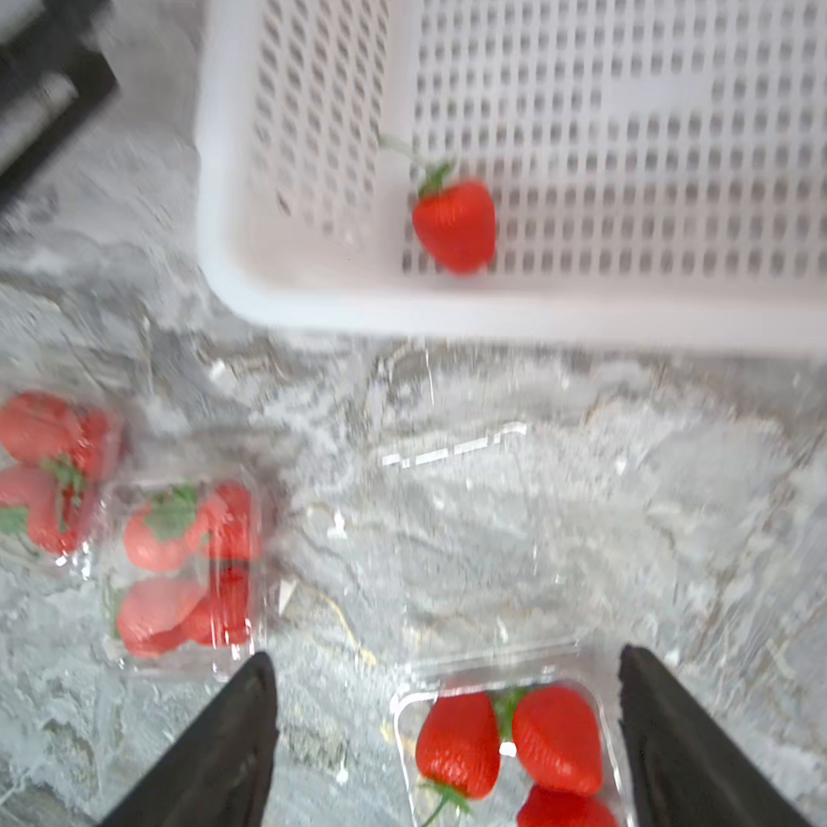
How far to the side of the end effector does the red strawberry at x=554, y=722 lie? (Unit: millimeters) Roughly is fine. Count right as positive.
44

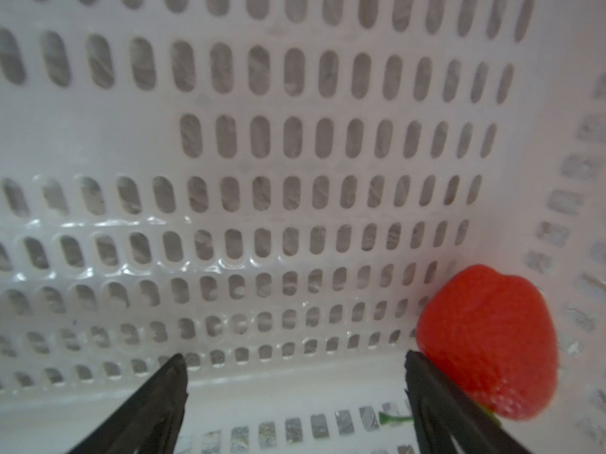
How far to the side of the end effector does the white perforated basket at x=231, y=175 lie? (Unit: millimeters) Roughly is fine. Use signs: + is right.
-22

